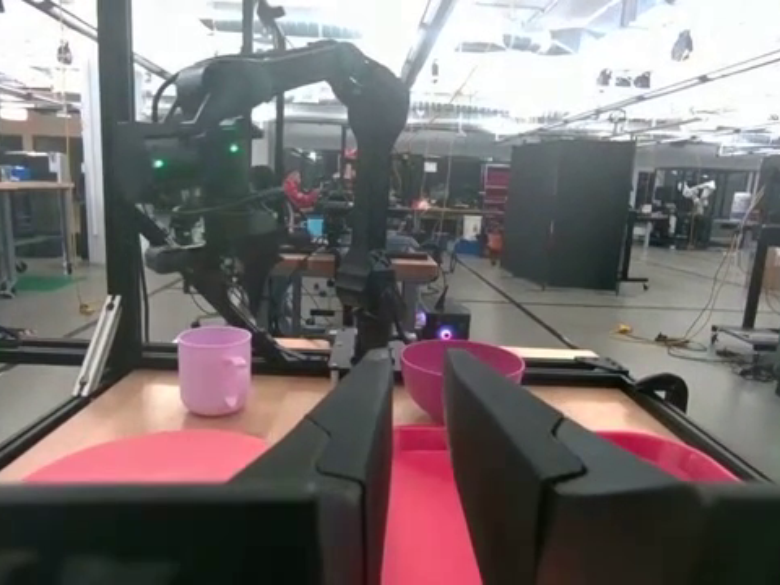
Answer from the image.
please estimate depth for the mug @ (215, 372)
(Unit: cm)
Maybe 61.7 cm.
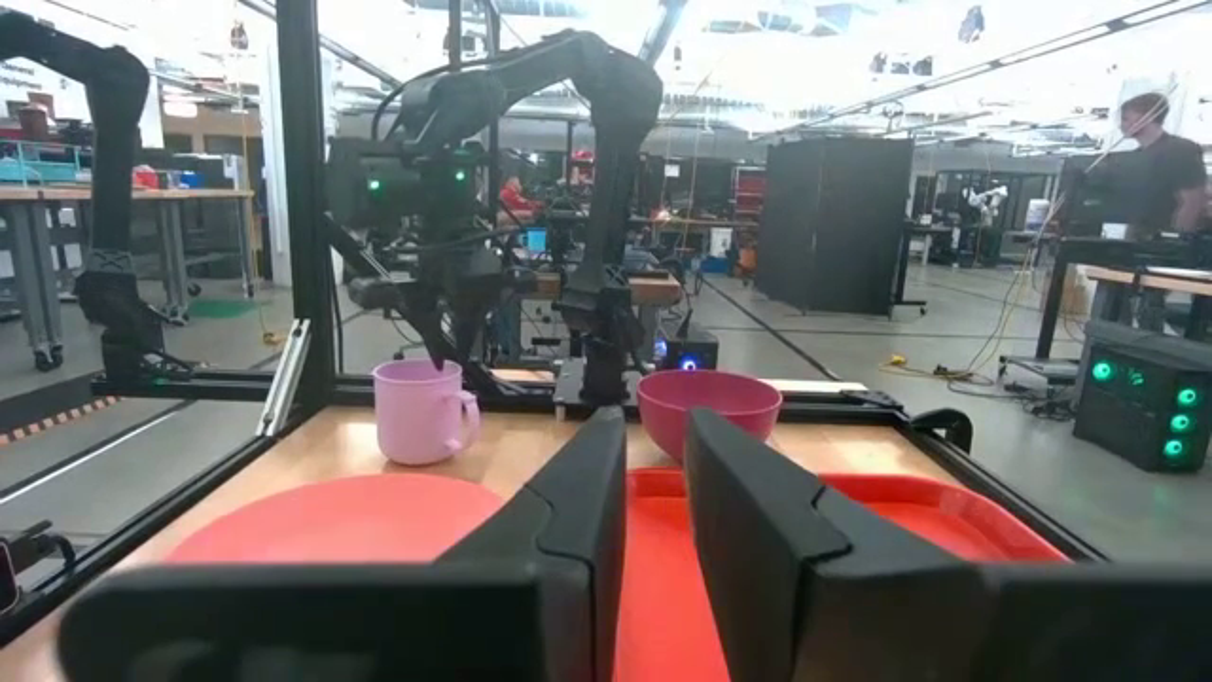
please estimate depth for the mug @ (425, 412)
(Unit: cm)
Maybe 61.6 cm.
